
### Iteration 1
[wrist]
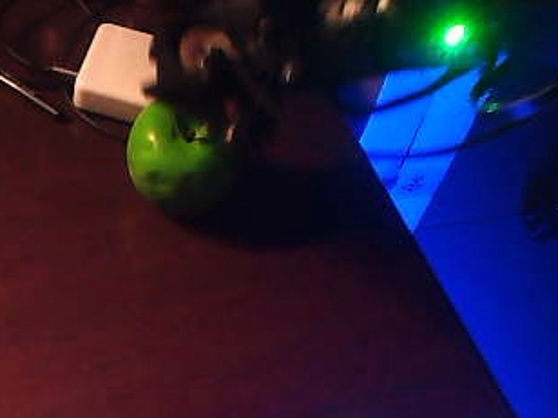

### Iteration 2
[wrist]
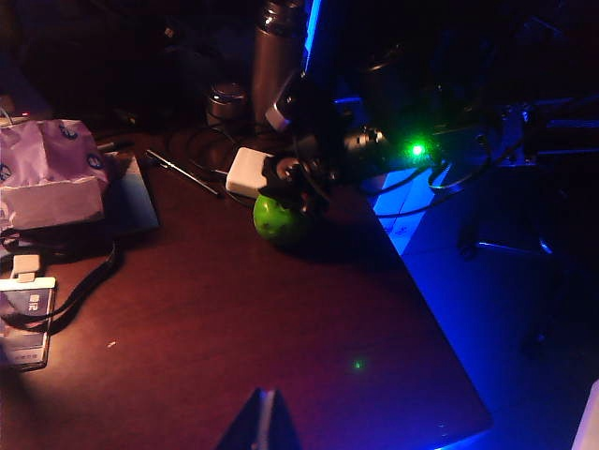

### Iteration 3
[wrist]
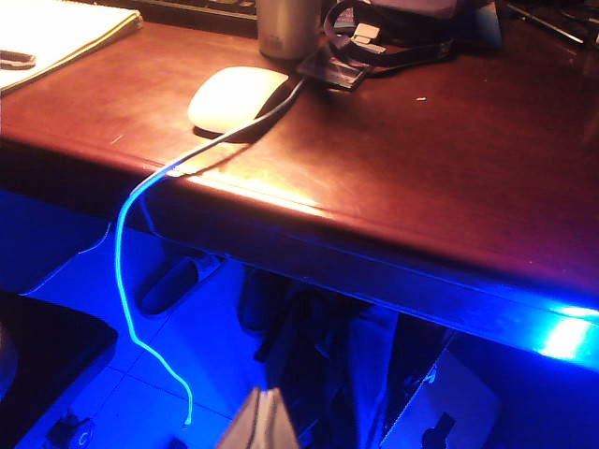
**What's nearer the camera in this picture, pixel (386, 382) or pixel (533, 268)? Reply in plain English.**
I'd say pixel (533, 268).

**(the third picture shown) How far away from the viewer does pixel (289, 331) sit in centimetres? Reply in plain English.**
About 104.7 centimetres from the camera.

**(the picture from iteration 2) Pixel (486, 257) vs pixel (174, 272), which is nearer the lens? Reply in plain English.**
It looks like pixel (174, 272) is nearer.

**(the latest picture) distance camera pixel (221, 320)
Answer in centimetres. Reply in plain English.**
About 112.6 centimetres from the camera.

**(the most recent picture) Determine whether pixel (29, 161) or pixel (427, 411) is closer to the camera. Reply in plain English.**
Pixel (29, 161), by the look of it.

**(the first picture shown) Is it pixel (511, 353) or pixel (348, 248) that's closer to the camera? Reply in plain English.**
Should be pixel (348, 248).

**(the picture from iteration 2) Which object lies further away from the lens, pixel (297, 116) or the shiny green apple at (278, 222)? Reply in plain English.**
The more distant is the shiny green apple at (278, 222).

